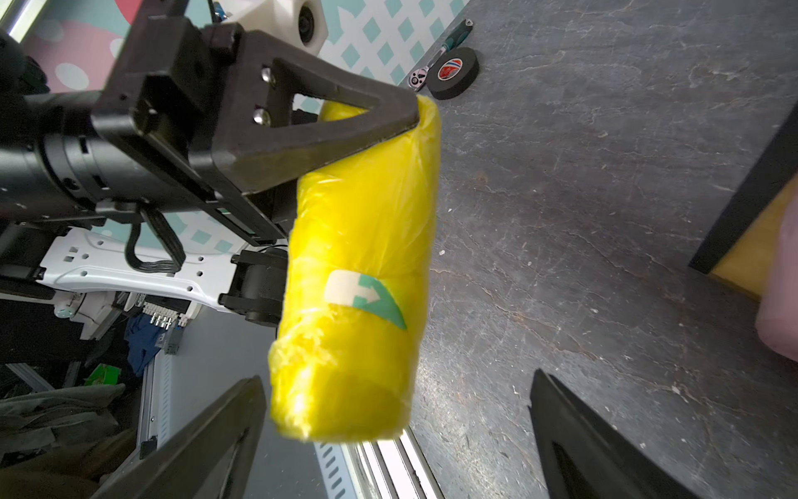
What is the maximum extent of the yellow roll?
Probably 4.0 inches.
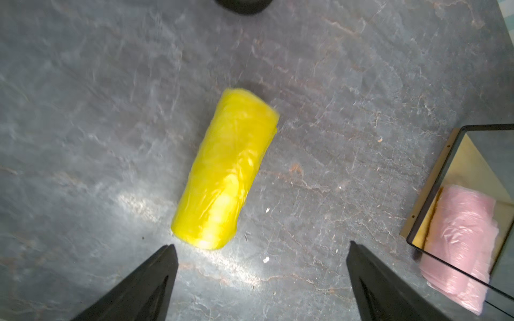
What is the maximum extent of the loose yellow roll?
Probably 5.3 inches.
